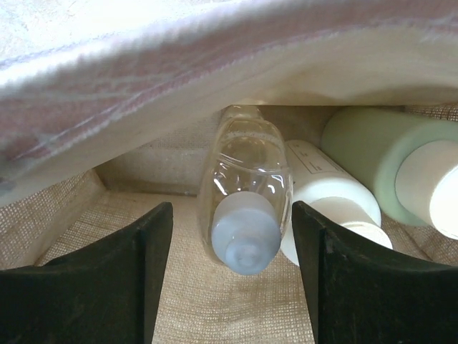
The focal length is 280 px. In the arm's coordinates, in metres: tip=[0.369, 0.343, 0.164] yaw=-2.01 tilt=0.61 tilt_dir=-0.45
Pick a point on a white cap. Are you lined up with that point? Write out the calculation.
White cap: at (345, 212)
Going straight down, the gripper lands at: (231, 205)
Gap right in the picture ≈ 0.063 m
Gap up in the picture ≈ -0.007 m
Picture right, in the arm's axes = (cos(yaw), sin(yaw)) = (cos(-2.01), sin(-2.01)) = (-0.425, -0.905)
Picture up, in the arm's axes = (-sin(yaw), cos(yaw)) = (0.905, -0.425)
Move = gap right * picture right + gap up * picture up = 0.063 * (-0.425, -0.905) + (-0.007) * (0.905, -0.425) = (-0.033, -0.054) m
Goal = tip + move = (0.369, 0.343) + (-0.033, -0.054) = (0.336, 0.289) m
Distance to move = sqrt((-0.033)^2 + (-0.054)^2) = 0.063 m
Lined up (within 0.02 m)? 0.063 >= 0.02, so no
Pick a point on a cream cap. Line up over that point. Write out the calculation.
Cream cap: at (424, 180)
Going straight down, the gripper lands at: (231, 205)
Gap right in the picture ≈ 0.102 m
Gap up in the picture ≈ 0.011 m
Picture right, in the arm's axes = (cos(yaw), sin(yaw)) = (cos(-2.01), sin(-2.01)) = (-0.425, -0.905)
Picture up, in the arm's axes = (-sin(yaw), cos(yaw)) = (0.905, -0.425)
Move = gap right * picture right + gap up * picture up = 0.102 * (-0.425, -0.905) + 0.011 * (0.905, -0.425) = (-0.033, -0.097) m
Goal = tip + move = (0.369, 0.343) + (-0.033, -0.097) = (0.336, 0.246) m
Distance to move = sqrt((-0.033)^2 + (-0.097)^2) = 0.102 m
Lined up before moving (within 0.02 m)? 0.102 >= 0.02, so no
